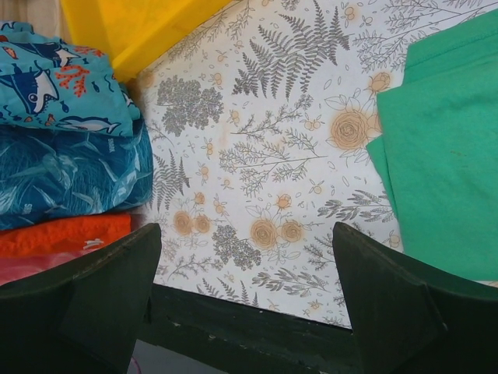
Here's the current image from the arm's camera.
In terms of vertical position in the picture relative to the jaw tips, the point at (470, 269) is further down.
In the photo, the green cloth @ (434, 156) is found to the right of the gripper.
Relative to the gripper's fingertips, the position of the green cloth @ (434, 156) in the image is higher.
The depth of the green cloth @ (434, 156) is 280 mm.
